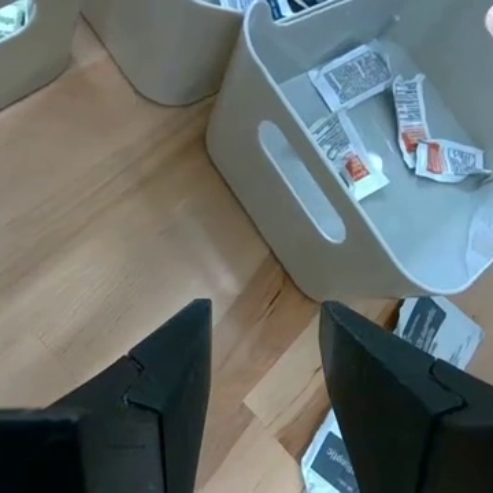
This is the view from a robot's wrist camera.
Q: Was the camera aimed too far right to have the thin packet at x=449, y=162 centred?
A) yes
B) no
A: B
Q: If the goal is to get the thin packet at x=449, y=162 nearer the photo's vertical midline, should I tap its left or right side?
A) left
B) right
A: B
